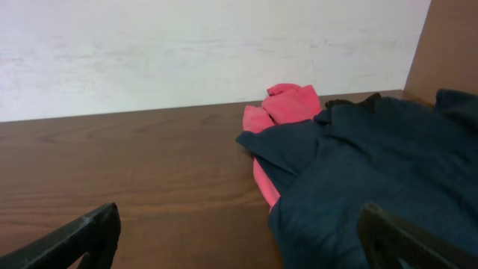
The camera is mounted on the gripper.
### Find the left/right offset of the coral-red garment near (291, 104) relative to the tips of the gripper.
Right 113 millimeters.

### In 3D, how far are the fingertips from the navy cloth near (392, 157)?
Roughly 323 millimeters.

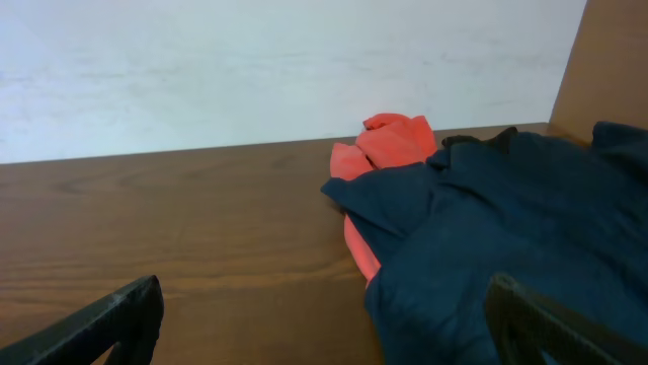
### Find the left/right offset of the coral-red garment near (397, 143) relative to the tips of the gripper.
Right 115 millimeters.

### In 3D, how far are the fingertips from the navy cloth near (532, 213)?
Roughly 323 millimeters.

